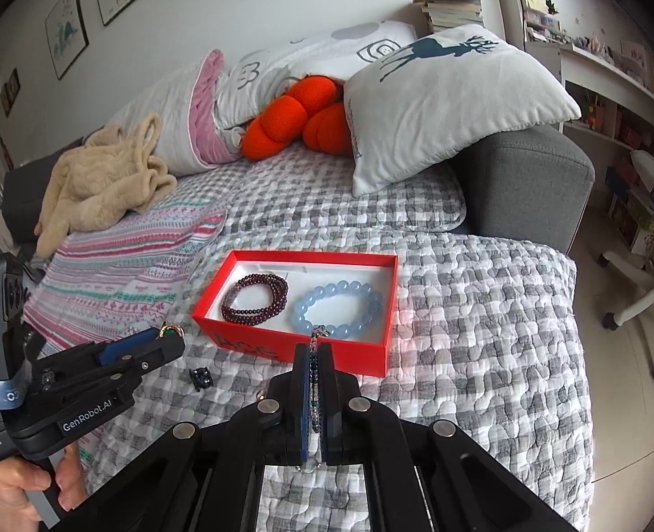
front-most of point (298, 157), point (356, 490): point (356, 490)
point (283, 505) camera distance: 14.7 cm
camera-to-point (106, 273) distance: 55.7 cm
point (477, 222) camera distance: 36.4 cm
point (519, 199) depth: 30.1 cm
depth to point (523, 436): 14.6 cm
